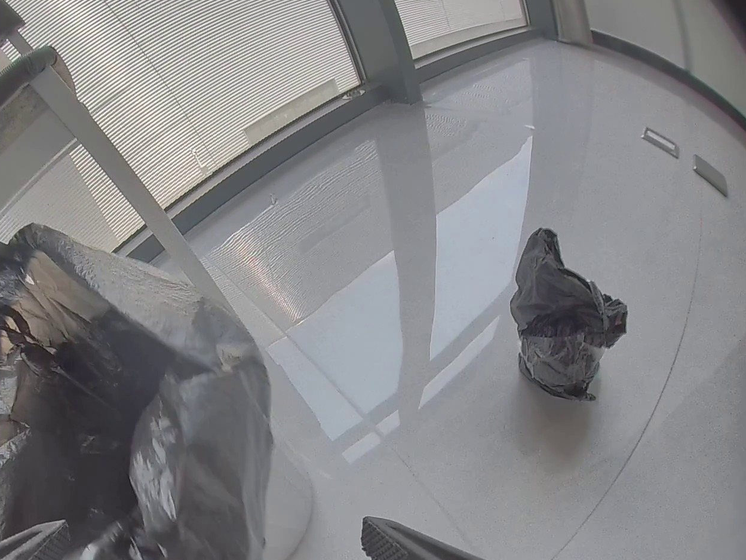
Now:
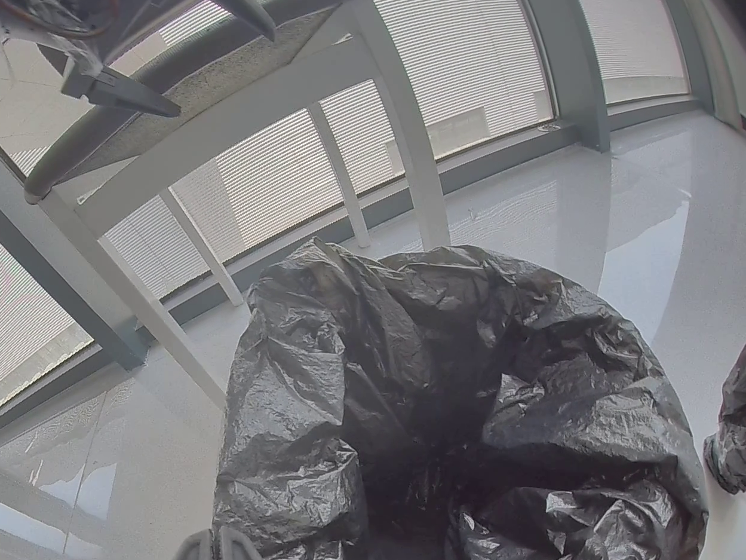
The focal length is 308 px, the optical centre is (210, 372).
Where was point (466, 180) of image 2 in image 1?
[273, 166]
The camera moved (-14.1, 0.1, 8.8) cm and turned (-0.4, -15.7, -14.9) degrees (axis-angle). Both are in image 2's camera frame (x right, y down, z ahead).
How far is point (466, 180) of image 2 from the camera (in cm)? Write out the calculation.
Same point in image 1: (273, 166)
Lens distortion: too large to triangulate
Depth ≈ 54.5 cm
